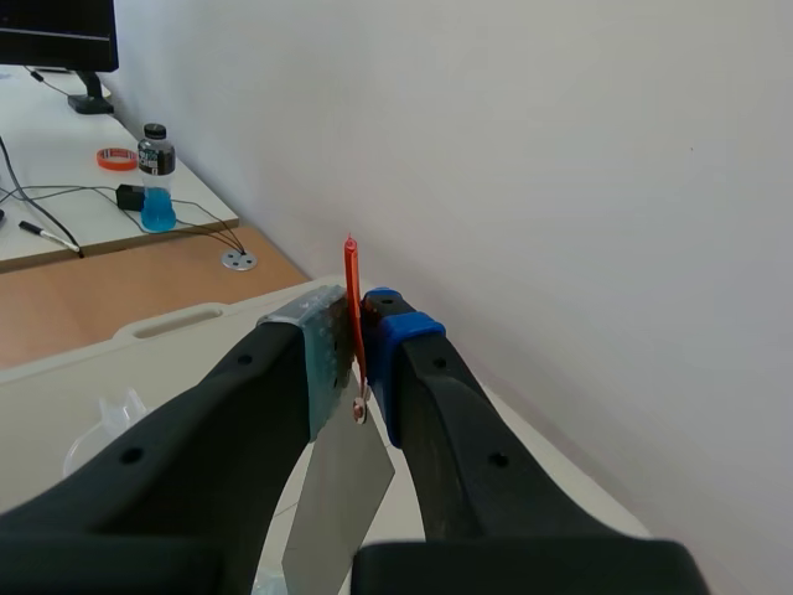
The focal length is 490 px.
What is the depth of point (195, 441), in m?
0.068
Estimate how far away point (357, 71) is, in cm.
79.4
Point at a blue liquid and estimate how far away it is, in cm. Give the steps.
Position in the image: (157, 216)
Edge pixels: (158, 187), (158, 231)
Size in pixels = 231 − 187 = 44 px
Physical size ≈ 9.2 cm
Depth = focal length × physical size ÷ size in pixels = 490 × 9.2 ÷ 44 = 102.5 cm
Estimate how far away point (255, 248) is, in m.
1.093
